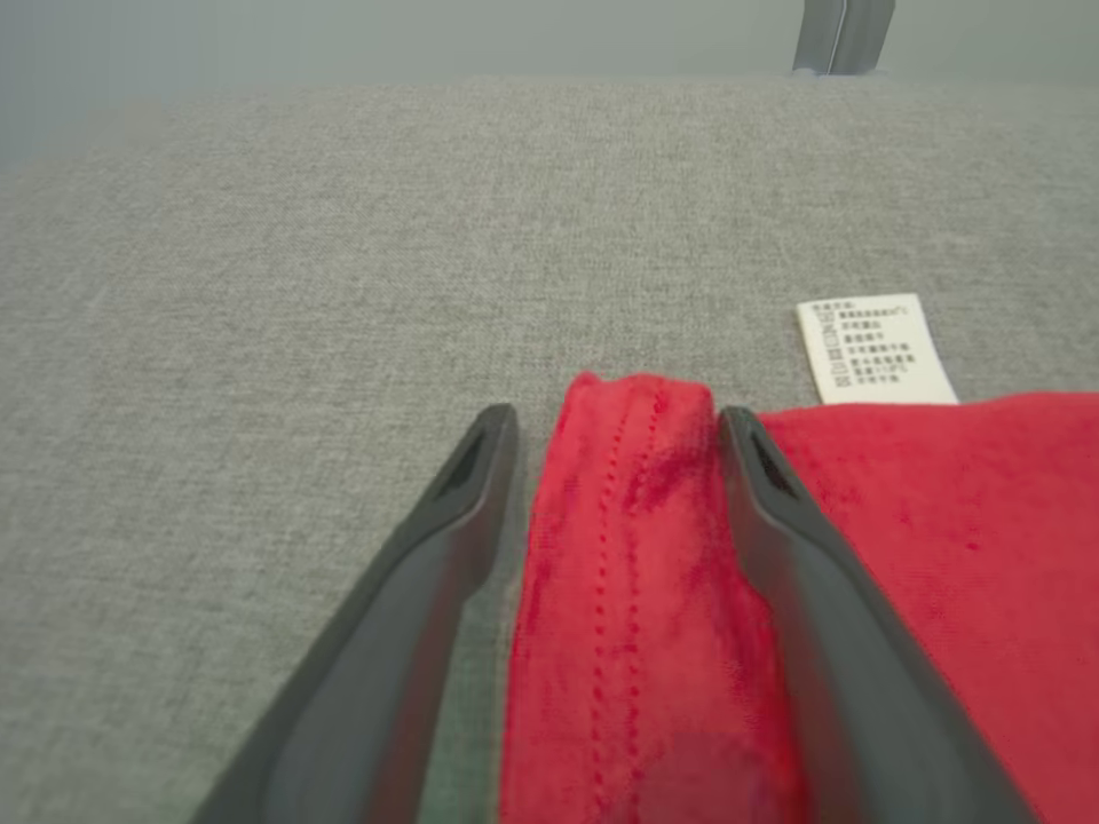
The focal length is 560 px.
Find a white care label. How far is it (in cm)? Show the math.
Position in the image: (868, 339)
Edges: (808, 357), (934, 348)
Size in pixels = √((934 − 808)² + (357 − 348)²) = 126 px
Actual size ≈ 2.6 cm
Distance from the camera = focal length × actual size / size in pixels = 560 × 2.6 / 126 = 11.6 cm
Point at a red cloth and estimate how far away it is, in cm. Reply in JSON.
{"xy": [1086, 530], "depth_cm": 8.9}
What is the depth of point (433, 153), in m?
0.178
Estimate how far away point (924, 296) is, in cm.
12.6
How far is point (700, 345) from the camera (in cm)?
12.0
